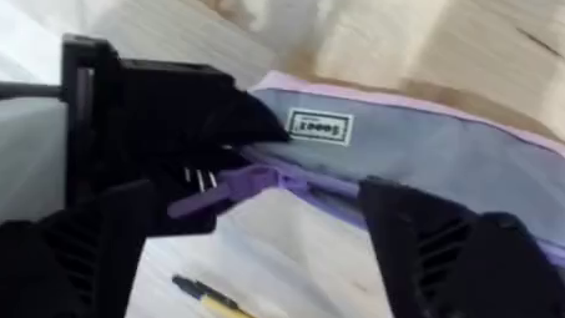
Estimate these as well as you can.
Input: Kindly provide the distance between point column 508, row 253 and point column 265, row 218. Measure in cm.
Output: 25.2
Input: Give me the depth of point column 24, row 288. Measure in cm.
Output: 11.5
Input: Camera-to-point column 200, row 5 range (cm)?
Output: 32.6
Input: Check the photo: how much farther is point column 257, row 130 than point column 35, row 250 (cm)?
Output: 11.2
